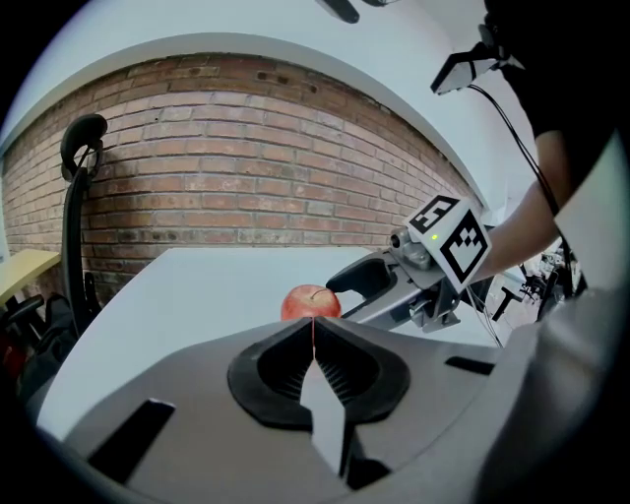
The image puts the brick wall located at (x=257, y=168) at a depth of 44.2 centimetres.
In this photo, of point (x=335, y=335) and point (x=401, y=305), the more distant one is point (x=401, y=305).
Of point (x=422, y=172) and point (x=304, y=204), the more distant from the viewpoint is point (x=422, y=172).
Between point (x=184, y=249) and the brick wall located at (x=257, y=168), the distance is 36.7 centimetres.
